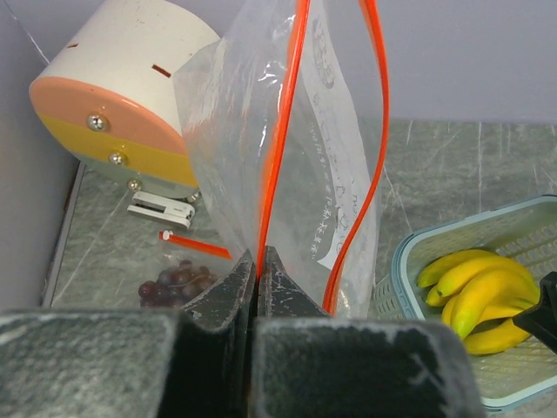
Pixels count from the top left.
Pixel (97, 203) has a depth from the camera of 58.3 cm.
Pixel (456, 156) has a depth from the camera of 67.2 cm.
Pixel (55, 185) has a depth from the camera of 57.6 cm.
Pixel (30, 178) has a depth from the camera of 51.3 cm.
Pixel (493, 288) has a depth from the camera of 44.9 cm.
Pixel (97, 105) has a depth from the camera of 38.5 cm.
